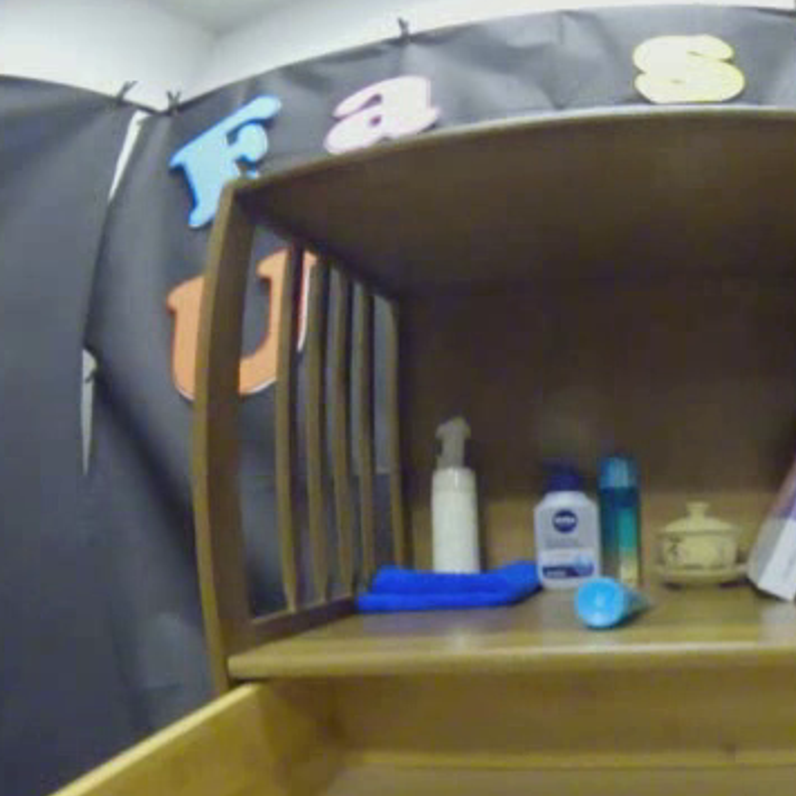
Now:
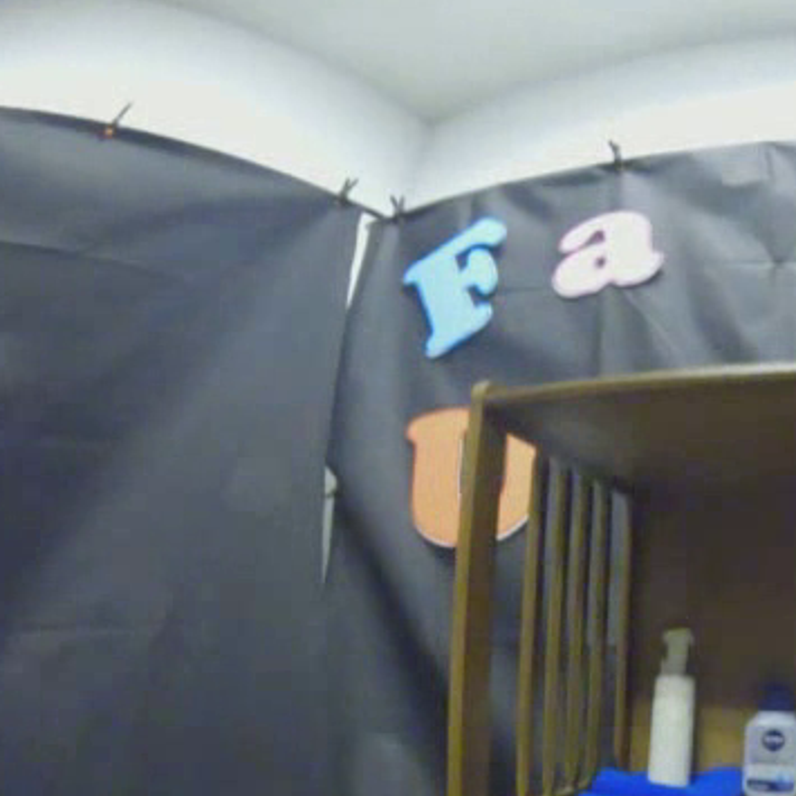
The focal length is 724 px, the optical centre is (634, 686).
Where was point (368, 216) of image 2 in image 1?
[142, 112]
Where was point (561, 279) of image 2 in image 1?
[333, 139]
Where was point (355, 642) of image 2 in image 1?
[122, 524]
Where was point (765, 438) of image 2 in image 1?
[533, 208]
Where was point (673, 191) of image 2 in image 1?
[458, 56]
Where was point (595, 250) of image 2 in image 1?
[371, 111]
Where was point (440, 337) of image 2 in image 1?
[204, 207]
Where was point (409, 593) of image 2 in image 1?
[172, 456]
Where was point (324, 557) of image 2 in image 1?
[85, 439]
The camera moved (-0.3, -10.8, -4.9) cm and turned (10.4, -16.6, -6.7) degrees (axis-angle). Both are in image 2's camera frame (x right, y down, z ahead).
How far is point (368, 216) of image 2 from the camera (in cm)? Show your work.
Match in image 1: (142, 112)
Lens distortion: too large to triangulate
Estimated depth ≈ 124.7 cm
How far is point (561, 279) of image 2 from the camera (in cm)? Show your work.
Match in image 1: (333, 139)
Lens distortion: too large to triangulate
Estimated depth ≈ 116.6 cm
